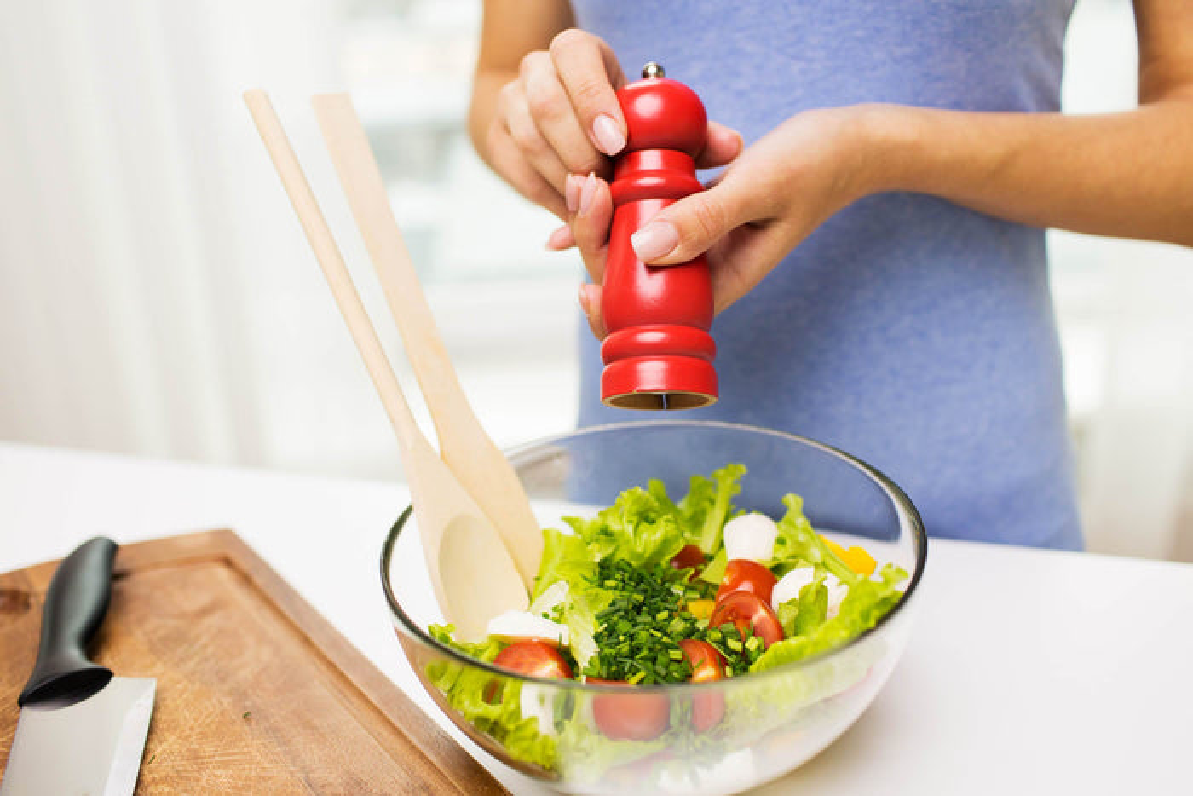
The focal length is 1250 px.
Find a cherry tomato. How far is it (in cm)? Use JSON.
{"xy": [703, 675], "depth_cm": 50.2}
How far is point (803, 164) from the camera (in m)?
0.574
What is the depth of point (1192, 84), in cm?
70.4
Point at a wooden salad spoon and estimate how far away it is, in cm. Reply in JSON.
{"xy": [433, 488], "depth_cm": 58.9}
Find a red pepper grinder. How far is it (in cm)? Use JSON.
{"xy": [641, 292], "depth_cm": 53.1}
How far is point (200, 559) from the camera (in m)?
0.722
